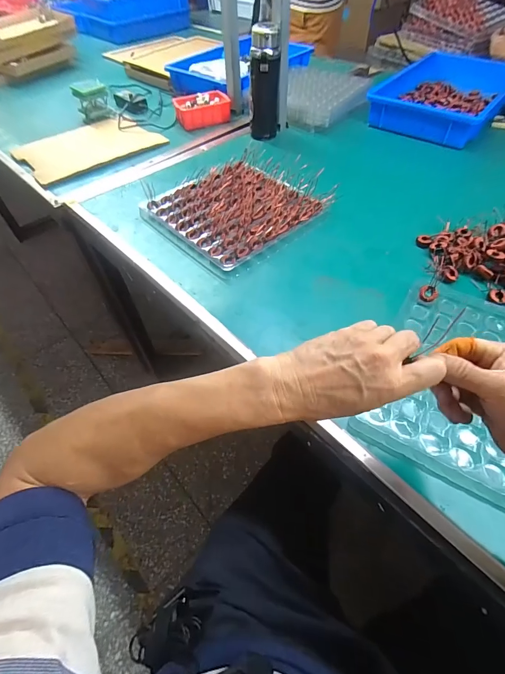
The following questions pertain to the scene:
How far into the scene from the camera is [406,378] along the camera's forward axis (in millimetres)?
256

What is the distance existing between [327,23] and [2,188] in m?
1.686

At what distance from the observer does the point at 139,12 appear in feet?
5.148

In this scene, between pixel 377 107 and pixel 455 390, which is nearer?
pixel 455 390

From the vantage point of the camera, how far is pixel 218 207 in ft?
2.272

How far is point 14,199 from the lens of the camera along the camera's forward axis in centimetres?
175.6

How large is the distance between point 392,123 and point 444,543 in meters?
0.968

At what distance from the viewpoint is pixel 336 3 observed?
4.480ft

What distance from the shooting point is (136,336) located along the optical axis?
1079 mm

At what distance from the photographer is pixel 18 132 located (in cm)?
109.5

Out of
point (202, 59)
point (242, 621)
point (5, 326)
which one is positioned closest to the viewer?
point (242, 621)

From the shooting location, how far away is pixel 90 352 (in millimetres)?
1367

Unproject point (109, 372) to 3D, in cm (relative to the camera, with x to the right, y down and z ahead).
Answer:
(-56.6, 14.0, 133.5)

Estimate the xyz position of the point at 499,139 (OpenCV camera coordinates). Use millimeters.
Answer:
(660, -528, 902)

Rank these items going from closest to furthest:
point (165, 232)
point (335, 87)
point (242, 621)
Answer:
point (242, 621), point (165, 232), point (335, 87)

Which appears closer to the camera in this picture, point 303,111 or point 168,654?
point 168,654

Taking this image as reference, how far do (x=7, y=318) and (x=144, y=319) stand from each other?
31.27 inches

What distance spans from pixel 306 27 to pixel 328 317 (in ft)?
4.995

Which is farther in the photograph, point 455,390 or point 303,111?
point 303,111

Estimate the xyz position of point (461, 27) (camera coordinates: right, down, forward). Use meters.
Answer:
(0.704, -1.042, 1.138)

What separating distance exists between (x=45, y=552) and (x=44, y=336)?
143.2cm

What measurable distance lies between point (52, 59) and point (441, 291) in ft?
5.492

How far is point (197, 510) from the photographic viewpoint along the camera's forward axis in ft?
3.297
